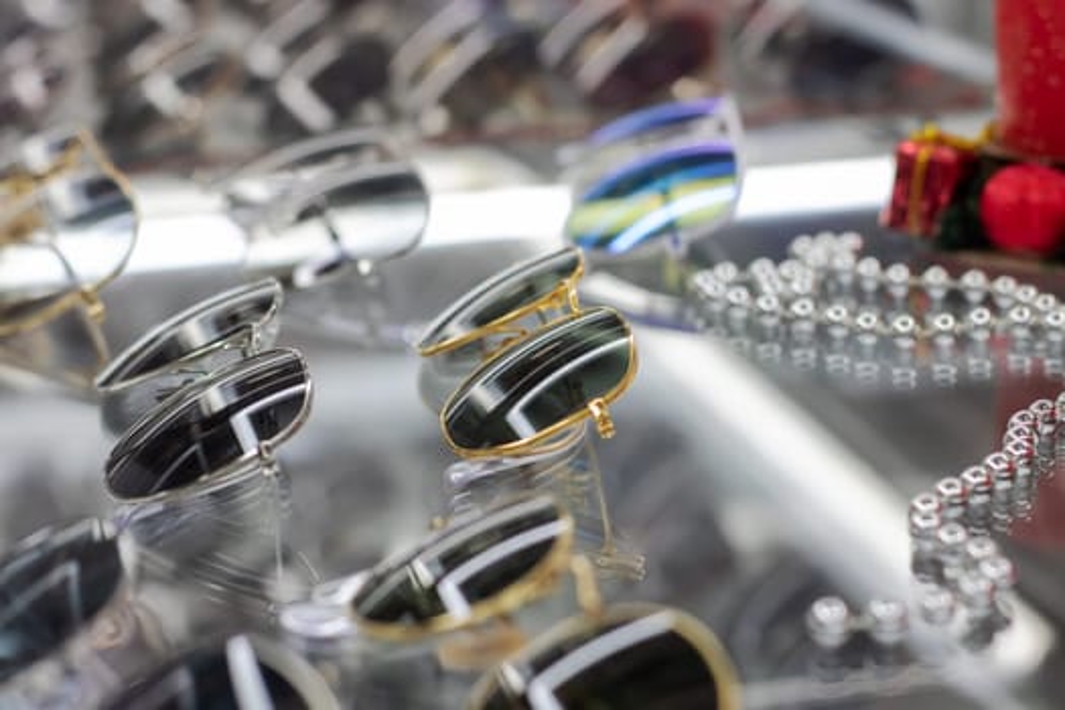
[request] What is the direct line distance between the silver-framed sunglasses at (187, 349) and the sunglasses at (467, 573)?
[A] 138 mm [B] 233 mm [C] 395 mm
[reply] A
